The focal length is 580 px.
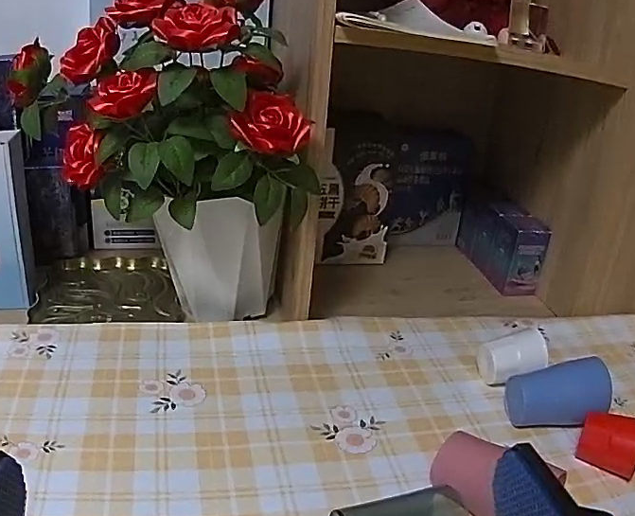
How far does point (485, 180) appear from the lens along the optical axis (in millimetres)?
1055

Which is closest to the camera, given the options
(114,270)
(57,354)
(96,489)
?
(96,489)

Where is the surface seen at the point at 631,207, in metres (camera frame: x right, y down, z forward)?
(0.459, -0.076, 0.758)

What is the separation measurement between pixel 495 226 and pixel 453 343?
291 mm

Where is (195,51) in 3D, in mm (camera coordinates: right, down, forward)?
(-107, -187, 495)

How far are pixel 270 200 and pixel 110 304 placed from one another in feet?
1.04

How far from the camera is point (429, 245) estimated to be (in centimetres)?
104.4

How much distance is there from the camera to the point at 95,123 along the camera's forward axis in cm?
53.9

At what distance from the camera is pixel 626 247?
788 mm

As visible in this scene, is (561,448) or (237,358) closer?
(561,448)

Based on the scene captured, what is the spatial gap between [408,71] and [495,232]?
0.31 metres

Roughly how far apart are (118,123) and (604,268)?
68.7 centimetres

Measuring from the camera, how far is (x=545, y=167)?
2.890 ft

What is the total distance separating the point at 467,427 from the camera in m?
0.57

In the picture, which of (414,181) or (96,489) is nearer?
(96,489)

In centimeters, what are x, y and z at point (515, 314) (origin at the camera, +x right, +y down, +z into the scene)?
(30.3, 8.3, 85.0)

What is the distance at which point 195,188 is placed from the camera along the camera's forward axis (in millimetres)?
600

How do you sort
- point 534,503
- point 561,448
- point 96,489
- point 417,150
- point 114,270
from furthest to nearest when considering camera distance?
point 417,150
point 114,270
point 561,448
point 96,489
point 534,503

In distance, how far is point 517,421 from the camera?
0.57m

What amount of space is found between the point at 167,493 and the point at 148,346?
22.6 centimetres

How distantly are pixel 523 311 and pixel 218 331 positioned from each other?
476 millimetres

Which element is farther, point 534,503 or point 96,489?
point 96,489

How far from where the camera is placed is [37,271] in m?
0.81
